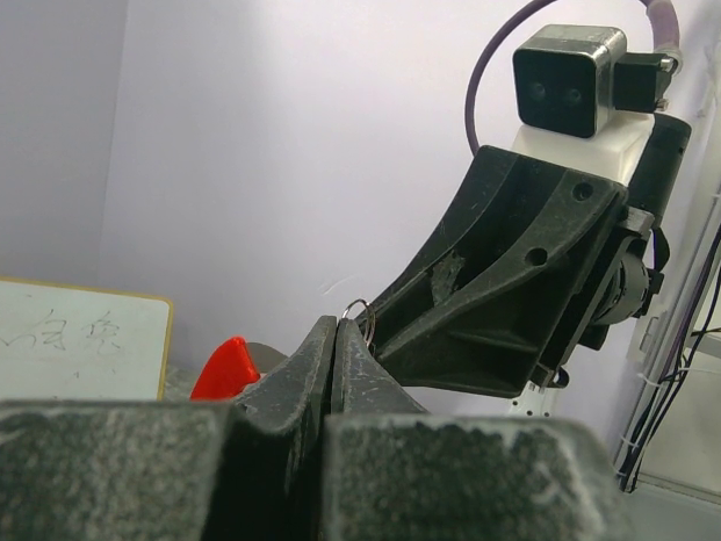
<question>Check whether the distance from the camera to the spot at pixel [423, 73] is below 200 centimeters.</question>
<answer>yep</answer>
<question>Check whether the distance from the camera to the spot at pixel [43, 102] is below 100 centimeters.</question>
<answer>yep</answer>
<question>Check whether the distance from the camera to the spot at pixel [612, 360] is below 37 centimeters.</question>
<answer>nope</answer>
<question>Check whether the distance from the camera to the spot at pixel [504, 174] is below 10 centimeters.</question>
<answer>nope</answer>
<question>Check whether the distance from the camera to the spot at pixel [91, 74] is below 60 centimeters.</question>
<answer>nope</answer>
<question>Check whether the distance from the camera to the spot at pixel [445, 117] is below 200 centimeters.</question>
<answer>yep</answer>
